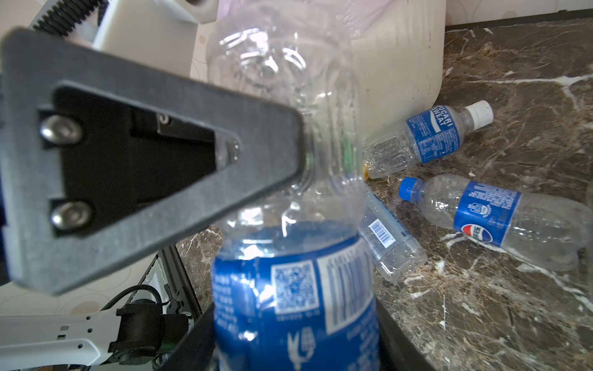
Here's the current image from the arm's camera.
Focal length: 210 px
Could you estimate how far pixel x=70, y=355 is from the camera (centimetres)?
Answer: 28.7
How far into the scene is pixel x=457, y=75, counting from the camera (centimetres)?
Answer: 33.9
what is distance of pixel x=476, y=298 to the camera
[centimetres]
Answer: 22.9
camera-to-pixel x=440, y=238 minus camera-to-pixel x=213, y=351 (centimetres)?
Answer: 19.9
Work out which of pixel x=92, y=118 and pixel x=528, y=86 is closer to the camera.
Answer: pixel x=92, y=118
How far are pixel x=457, y=75 and pixel x=70, y=355 from each other (centimetres)?
Answer: 69.8
